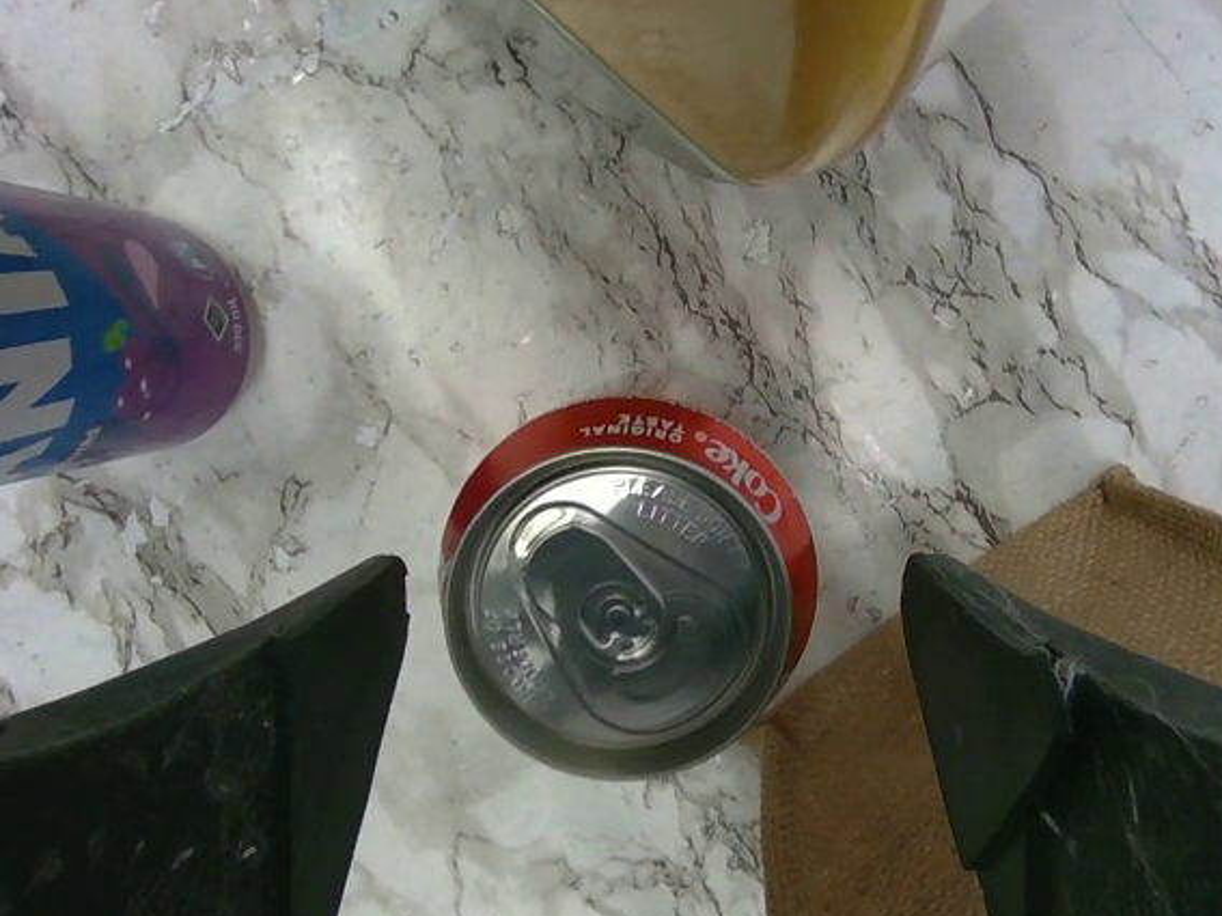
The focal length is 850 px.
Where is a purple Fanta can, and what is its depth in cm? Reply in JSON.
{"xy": [126, 343], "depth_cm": 17.9}
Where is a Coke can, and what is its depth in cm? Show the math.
Position in the image: (630, 570)
Edge pixels: (629, 397), (629, 776)
Size in the image = 776 - 397 = 379 px
True size: about 6.1 cm
Distance = focal length * true size / size in the image = 850 * 6.1 / 379 = 13.7 cm
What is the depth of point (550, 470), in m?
0.130
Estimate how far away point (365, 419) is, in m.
0.242
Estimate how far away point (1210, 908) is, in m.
0.066
